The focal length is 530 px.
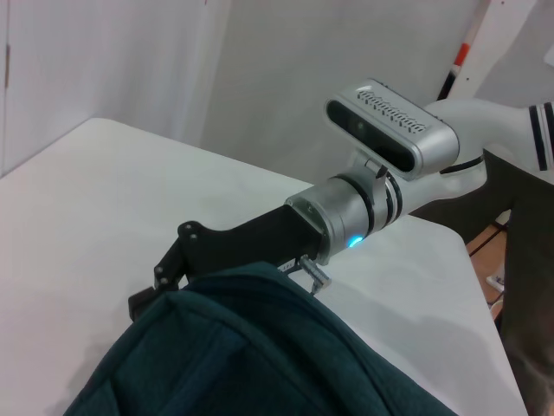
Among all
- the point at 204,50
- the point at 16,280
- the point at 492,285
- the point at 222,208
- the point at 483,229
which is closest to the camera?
the point at 16,280

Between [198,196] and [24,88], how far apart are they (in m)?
0.234

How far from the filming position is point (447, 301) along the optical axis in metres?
0.647

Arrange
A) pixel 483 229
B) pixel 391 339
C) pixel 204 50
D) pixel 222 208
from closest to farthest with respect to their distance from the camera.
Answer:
pixel 391 339, pixel 222 208, pixel 483 229, pixel 204 50

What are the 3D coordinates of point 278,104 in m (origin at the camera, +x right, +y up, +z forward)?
(0.024, 0.363, 1.795)

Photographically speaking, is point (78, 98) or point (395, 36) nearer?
point (78, 98)

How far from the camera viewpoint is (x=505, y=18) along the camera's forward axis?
1.631 metres

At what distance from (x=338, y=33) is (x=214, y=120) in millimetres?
509

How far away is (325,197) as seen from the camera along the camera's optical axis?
1.326ft

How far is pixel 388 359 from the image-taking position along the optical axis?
52.3 cm

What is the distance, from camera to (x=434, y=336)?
57.7 cm

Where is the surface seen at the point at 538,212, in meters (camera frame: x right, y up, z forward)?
(0.474, -0.003, 0.943)

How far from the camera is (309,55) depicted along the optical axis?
170.7 centimetres

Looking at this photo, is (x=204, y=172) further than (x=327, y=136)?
No

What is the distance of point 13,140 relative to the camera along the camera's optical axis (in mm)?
588

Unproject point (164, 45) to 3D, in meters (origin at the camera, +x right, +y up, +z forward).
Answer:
(-0.209, 0.322, 1.031)

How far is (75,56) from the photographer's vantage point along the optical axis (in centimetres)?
66.8

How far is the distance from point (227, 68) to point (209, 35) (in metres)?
0.333

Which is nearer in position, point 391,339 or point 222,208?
point 391,339

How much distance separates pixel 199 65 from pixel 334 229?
3.693ft

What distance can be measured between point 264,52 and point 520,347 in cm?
116.0

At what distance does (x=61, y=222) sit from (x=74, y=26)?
0.250 meters

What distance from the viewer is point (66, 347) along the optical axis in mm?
422
